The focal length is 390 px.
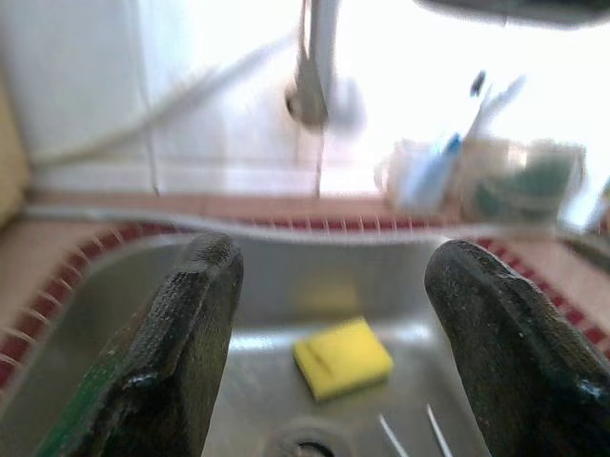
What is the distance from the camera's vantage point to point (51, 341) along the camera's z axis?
0.263 metres

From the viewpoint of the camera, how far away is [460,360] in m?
0.086

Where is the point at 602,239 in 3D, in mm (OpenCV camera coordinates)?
(359, 15, 462)

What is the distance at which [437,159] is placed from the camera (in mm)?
405

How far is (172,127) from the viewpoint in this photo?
16.18 inches

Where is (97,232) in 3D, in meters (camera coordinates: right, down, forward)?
(-0.199, 0.005, 0.358)

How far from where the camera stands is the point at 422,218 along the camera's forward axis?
0.438m

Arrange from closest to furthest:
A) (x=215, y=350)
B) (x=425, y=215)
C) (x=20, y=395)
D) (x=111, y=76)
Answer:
(x=215, y=350) → (x=20, y=395) → (x=111, y=76) → (x=425, y=215)

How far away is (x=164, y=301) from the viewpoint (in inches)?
2.67

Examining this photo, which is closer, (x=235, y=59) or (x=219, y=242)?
(x=219, y=242)

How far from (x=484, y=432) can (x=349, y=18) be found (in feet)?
1.331

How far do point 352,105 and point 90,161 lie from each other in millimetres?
296

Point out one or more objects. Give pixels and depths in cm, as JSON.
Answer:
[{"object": "yellow sponge", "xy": [343, 358], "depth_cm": 41.9}]

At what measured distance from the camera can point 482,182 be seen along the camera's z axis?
1.304ft

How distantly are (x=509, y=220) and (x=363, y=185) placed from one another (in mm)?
169

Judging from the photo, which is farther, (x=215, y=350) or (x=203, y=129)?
(x=203, y=129)

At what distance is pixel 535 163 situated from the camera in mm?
373

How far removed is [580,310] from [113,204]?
1.478 feet
